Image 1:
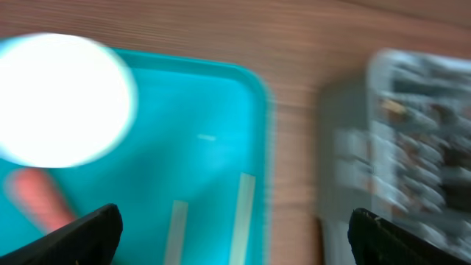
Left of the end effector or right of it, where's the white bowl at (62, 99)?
Left
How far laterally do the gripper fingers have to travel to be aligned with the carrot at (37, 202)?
7.1 inches to the left
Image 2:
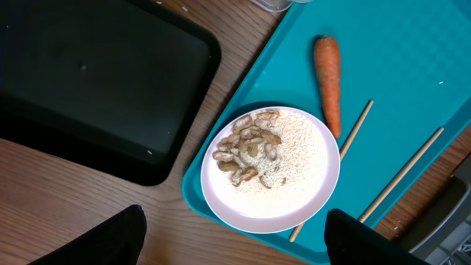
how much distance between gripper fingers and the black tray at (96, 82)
9.9 inches
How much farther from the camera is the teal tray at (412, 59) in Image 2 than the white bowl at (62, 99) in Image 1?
3.6 inches
